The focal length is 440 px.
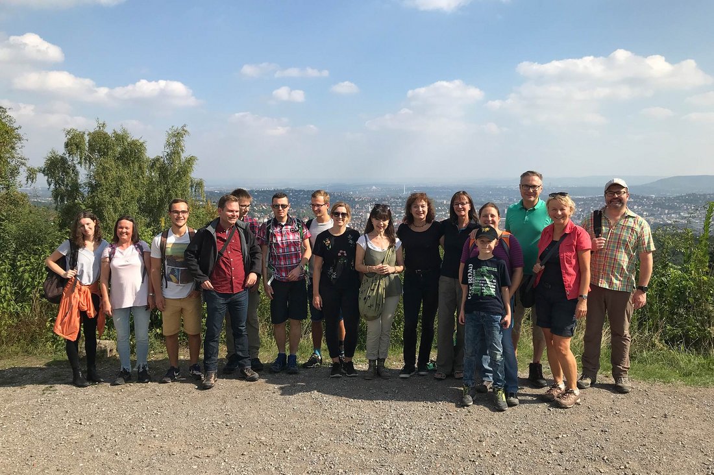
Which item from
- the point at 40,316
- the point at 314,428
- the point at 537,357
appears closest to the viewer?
the point at 314,428

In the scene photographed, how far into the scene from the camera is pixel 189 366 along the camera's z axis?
522 cm

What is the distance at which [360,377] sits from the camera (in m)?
5.11

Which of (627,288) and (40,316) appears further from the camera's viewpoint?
(40,316)

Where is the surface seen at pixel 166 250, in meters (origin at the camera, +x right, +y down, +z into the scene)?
(-2.08, 0.15, 4.84)

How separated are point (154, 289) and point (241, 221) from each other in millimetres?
1217

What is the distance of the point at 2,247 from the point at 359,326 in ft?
26.6

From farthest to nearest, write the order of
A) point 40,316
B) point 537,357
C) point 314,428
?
1. point 40,316
2. point 537,357
3. point 314,428

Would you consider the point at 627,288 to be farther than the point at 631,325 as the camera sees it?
No

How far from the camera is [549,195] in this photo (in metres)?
4.39

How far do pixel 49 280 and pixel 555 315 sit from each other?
5278mm

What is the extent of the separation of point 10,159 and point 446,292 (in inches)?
827

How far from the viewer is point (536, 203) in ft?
15.7

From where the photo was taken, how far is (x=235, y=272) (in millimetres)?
4891

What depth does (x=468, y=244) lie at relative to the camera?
4516 mm

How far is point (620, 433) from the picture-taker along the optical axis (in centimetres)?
381

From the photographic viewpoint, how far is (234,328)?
505 cm

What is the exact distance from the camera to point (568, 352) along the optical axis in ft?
14.3

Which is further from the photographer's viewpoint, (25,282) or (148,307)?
(25,282)

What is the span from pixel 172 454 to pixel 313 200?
10.0 feet

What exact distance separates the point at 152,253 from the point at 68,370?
6.38ft

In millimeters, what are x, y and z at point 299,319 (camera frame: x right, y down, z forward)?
(-696, 994, 5367)

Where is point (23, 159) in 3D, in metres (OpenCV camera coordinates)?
(-16.48, -3.86, 21.88)
